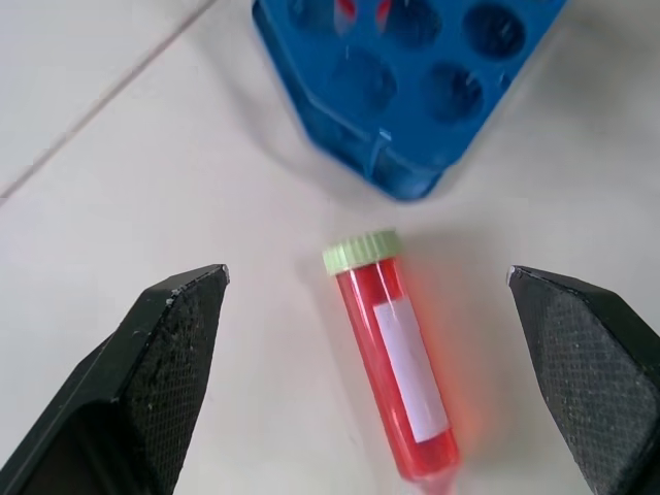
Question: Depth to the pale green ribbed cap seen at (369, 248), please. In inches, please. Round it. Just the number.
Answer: 7

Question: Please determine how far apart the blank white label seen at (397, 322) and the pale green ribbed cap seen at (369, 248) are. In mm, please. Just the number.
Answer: 33

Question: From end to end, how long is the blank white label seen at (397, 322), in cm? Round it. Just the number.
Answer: 6

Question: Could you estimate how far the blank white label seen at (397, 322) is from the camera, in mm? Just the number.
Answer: 167

